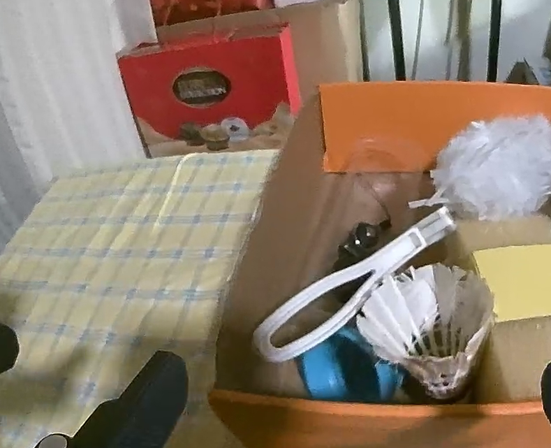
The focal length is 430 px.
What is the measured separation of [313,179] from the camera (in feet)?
1.204

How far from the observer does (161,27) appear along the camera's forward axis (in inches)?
29.74

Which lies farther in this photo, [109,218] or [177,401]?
[109,218]

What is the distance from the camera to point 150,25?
0.753m

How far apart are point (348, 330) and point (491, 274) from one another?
0.078m

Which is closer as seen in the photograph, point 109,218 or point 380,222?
point 380,222

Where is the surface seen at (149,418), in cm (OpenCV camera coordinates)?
(-2.9, 4.2, 8.6)

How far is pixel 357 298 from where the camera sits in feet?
0.708

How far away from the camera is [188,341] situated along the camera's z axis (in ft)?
0.975

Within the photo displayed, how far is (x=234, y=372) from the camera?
7.25 inches

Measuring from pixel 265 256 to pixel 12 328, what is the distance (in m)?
0.274

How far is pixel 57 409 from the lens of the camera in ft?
0.873

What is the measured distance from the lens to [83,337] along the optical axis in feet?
1.035

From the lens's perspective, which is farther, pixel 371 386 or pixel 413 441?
pixel 371 386

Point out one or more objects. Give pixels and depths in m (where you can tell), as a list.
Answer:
- orange cardboard box [446,431]: 0.140 m
- white fluffy ball [498,169]: 0.230 m
- shuttlecock [432,326]: 0.208 m
- white plastic strap [348,291]

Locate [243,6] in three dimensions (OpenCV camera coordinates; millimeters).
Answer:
(-73, -389, 709)

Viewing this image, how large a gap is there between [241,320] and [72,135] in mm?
530

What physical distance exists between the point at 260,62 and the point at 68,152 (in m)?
0.339
